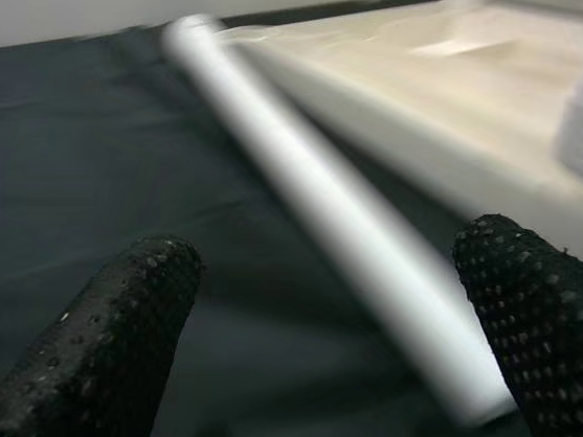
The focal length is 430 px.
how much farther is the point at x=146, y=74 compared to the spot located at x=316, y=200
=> 21.1cm.
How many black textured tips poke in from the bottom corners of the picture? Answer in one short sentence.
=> There are two black textured tips.
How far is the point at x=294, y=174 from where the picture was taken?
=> 23.6cm.
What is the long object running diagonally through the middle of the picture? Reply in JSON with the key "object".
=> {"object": "white cylindrical rod"}
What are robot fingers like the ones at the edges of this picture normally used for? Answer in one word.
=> Gripping
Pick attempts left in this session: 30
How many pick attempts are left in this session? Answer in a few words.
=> 30 pick attempts
